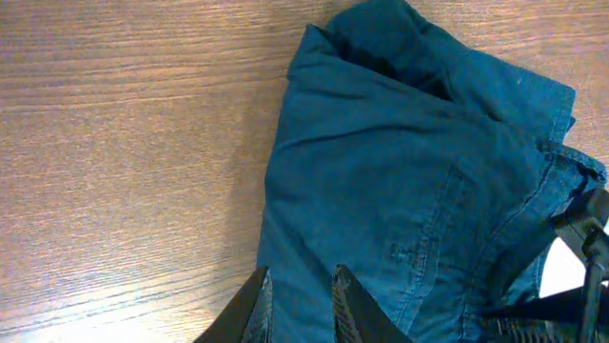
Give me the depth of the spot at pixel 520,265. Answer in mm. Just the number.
280
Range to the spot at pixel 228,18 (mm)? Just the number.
239
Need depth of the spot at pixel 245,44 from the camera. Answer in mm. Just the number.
242
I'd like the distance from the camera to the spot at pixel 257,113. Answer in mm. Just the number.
247
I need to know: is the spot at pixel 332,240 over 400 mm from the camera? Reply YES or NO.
NO.
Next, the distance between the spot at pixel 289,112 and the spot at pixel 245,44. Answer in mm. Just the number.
64
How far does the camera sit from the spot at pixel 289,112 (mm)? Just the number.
247
